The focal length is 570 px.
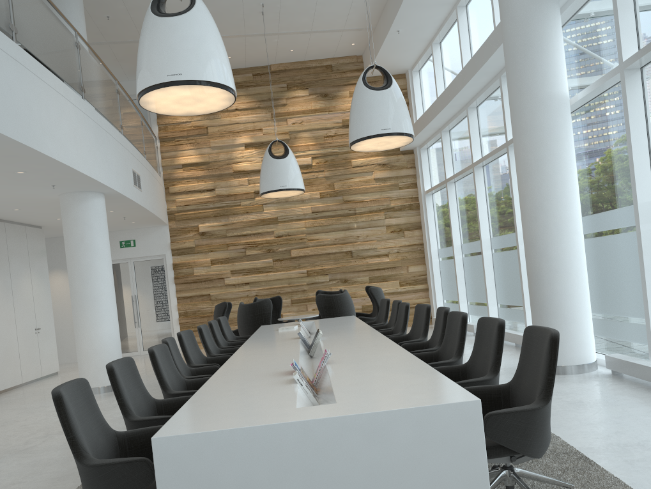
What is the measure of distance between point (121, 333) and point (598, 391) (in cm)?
1143

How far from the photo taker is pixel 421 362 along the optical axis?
377cm

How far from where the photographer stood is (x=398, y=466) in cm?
251

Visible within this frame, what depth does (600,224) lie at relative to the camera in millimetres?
6748

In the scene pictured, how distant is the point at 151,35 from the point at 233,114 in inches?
366

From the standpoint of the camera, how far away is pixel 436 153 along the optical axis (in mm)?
13115

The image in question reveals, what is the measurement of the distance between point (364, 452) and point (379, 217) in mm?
11525

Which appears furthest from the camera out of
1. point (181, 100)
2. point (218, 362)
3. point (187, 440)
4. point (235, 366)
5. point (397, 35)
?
point (397, 35)

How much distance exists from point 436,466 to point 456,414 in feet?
0.83

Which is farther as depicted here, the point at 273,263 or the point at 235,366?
the point at 273,263

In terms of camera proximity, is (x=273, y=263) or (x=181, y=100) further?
(x=273, y=263)

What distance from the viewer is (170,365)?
4692mm

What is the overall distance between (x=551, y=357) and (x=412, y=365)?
103cm

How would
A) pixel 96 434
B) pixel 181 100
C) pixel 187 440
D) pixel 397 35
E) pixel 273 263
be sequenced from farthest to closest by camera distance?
pixel 273 263 > pixel 397 35 > pixel 181 100 > pixel 96 434 > pixel 187 440

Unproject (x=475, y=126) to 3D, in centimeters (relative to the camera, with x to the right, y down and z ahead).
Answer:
(276, -215, 1057)

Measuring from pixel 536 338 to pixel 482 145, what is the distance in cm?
788

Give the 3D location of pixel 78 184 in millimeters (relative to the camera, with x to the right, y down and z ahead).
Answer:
(-3542, -858, 8220)

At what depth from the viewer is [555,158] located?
6448 mm

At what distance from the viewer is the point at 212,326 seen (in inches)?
293

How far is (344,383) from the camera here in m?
3.28

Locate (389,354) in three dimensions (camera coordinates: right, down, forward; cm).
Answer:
(49, 84, 429)

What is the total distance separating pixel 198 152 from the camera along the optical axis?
14.0 meters

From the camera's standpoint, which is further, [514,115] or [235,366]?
[514,115]
